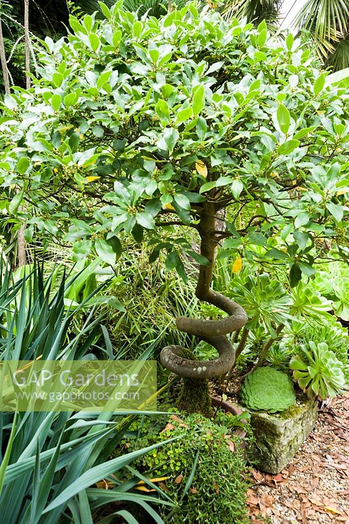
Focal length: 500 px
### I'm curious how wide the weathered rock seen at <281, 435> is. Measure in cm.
39.6 cm

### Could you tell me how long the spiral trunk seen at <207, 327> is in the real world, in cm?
87.1 cm

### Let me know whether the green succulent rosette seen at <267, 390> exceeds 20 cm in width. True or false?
true

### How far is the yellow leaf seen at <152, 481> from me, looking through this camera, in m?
1.822 m

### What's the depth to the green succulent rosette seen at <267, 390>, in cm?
247.6 cm

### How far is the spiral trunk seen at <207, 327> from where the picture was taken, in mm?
2108 mm

